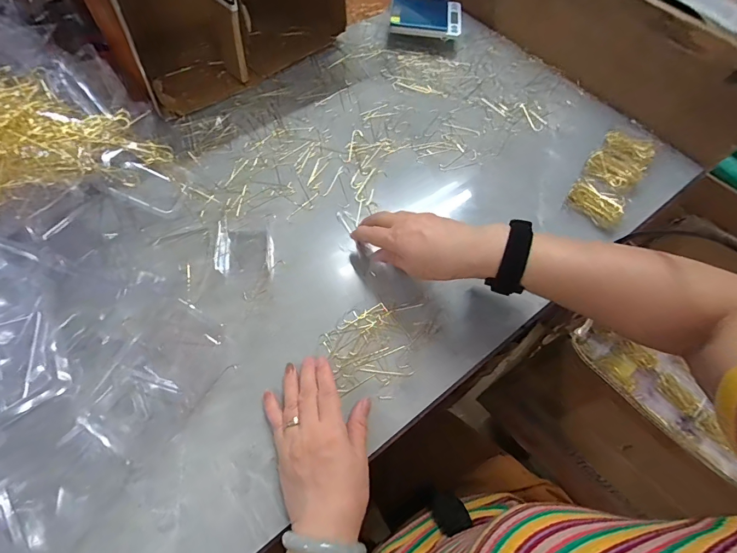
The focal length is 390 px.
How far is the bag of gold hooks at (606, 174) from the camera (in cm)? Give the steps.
Endpoints: (644, 138), (595, 225)
True span: about 13.9 cm
Span in the image = sqrt((644 - 595)^2 + (225 - 138)^2) = 100 px
Depth = focal length * true span / span in the image = 390 * 13.9 / 100 = 54.2 cm
